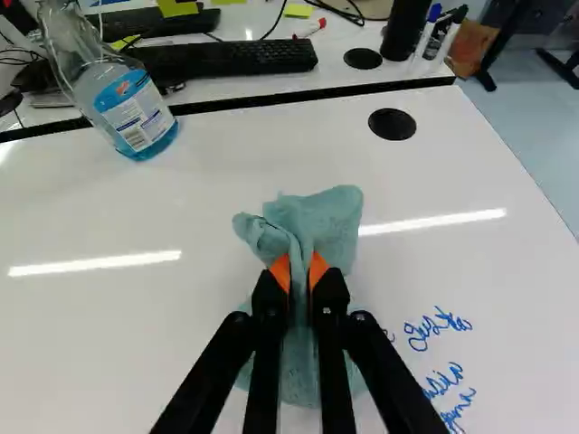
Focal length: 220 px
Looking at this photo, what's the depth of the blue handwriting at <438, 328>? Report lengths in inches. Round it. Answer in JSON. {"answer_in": 10}
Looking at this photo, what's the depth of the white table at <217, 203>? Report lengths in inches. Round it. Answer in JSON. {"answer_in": 13}
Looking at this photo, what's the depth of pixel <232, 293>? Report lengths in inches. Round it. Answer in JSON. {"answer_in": 11}
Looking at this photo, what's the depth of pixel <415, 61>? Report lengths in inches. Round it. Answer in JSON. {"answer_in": 18}
